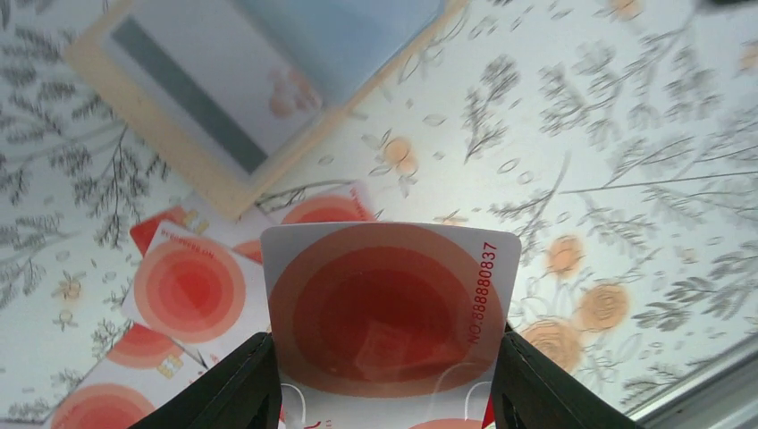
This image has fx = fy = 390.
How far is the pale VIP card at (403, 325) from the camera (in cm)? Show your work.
Actual span: about 5.4 cm
Edges: (271, 325), (504, 325)
Apparent span = 504 - 271 = 233 px
Depth = focal length * actual span / apparent span = 390 * 5.4 / 233 = 9.0 cm
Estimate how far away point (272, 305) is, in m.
0.088
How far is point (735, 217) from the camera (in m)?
0.215
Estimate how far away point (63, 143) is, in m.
0.180
